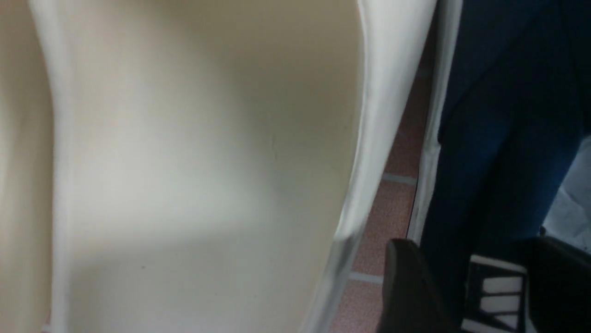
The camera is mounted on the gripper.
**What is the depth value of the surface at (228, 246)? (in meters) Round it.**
about 0.14 meters

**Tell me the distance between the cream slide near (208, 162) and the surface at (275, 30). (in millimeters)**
about 49 millimeters

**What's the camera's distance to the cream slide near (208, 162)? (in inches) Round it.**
about 6 inches

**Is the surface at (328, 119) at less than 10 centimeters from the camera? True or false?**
false

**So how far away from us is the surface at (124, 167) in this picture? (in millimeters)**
about 133 millimeters

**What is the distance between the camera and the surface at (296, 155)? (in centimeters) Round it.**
about 14 centimeters

